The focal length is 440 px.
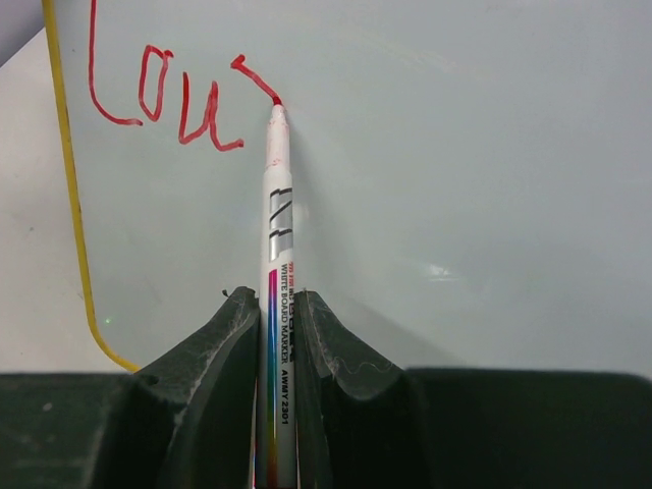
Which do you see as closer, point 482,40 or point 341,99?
point 482,40

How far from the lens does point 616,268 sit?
0.143 m

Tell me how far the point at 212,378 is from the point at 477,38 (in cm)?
11.8

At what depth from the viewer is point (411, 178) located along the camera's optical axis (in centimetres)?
15.5

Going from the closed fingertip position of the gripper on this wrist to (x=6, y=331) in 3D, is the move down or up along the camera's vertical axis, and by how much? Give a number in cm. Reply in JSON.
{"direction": "down", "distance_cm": 4.7}

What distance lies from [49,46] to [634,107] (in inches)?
8.83

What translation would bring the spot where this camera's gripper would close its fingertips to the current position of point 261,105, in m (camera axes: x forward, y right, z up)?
(0.015, -0.007, 0.070)

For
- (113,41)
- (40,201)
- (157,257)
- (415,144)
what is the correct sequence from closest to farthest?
(415,144) → (113,41) → (157,257) → (40,201)

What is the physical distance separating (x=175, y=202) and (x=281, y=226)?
86 millimetres

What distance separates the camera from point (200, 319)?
0.223 meters

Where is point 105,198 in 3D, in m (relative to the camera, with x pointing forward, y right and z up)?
(0.213, -0.111, 0.023)

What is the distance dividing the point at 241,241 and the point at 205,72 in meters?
0.071

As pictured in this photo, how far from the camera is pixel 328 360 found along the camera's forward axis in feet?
0.279

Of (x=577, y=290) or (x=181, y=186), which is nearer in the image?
(x=577, y=290)

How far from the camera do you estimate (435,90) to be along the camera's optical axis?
140 mm

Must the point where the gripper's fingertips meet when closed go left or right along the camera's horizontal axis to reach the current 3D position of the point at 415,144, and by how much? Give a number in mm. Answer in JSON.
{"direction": "right", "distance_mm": 46}

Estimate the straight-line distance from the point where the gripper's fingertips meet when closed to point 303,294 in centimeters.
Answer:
2.0

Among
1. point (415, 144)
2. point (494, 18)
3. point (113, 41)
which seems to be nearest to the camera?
point (494, 18)

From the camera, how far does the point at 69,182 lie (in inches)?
8.60

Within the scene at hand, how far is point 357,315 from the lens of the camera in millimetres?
187

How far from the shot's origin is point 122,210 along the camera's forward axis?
21.2cm

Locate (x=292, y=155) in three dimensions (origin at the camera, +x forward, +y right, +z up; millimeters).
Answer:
(166, -13, 34)

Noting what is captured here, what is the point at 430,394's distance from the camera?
3.2cm

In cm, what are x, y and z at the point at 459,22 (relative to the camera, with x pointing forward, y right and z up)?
(13.1, 3.8, 6.4)

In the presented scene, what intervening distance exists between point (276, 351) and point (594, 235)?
0.103m

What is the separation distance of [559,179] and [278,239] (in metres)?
0.086

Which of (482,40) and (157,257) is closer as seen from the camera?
(482,40)
